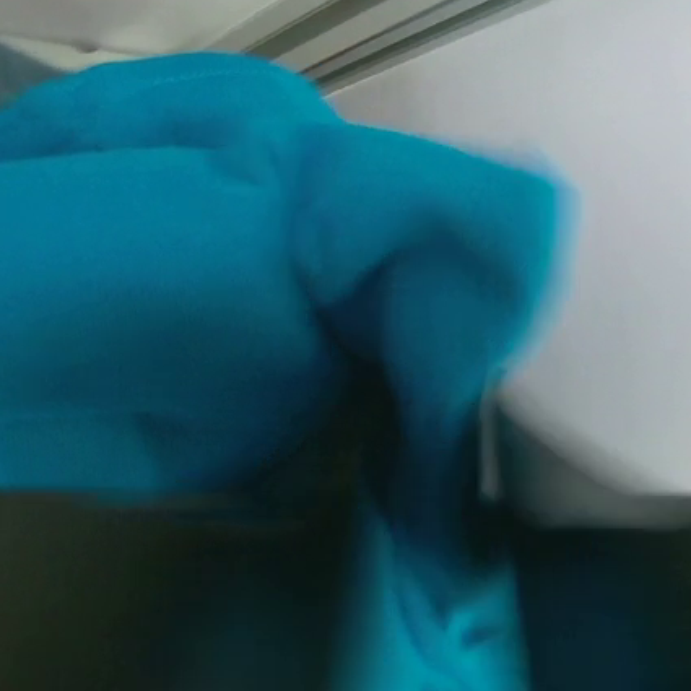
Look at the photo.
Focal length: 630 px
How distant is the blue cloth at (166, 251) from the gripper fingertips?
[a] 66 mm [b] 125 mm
a
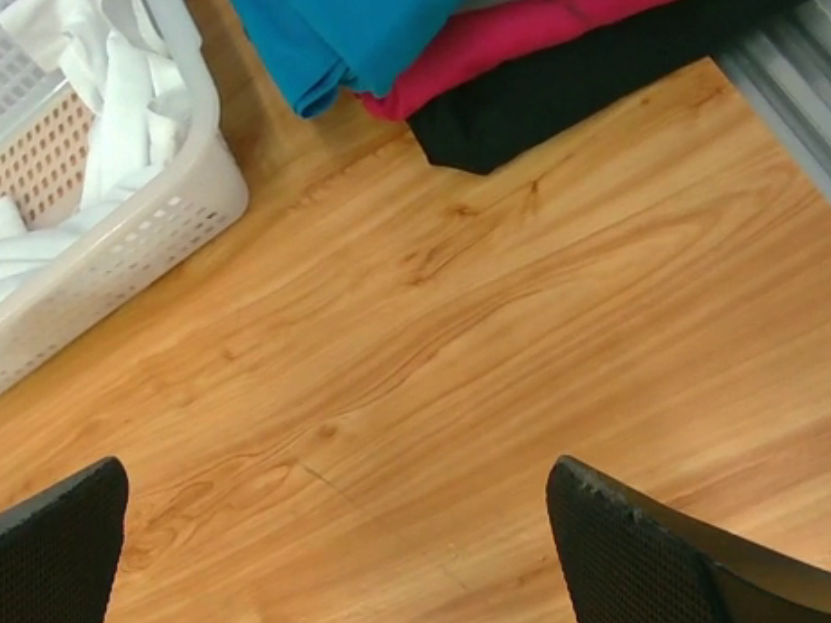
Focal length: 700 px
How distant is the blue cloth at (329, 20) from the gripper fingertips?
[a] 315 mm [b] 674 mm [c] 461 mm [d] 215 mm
d
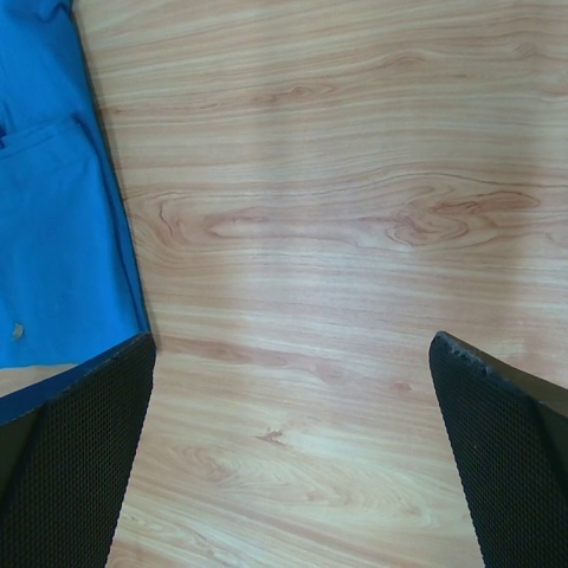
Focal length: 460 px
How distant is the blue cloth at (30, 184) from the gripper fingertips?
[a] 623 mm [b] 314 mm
b
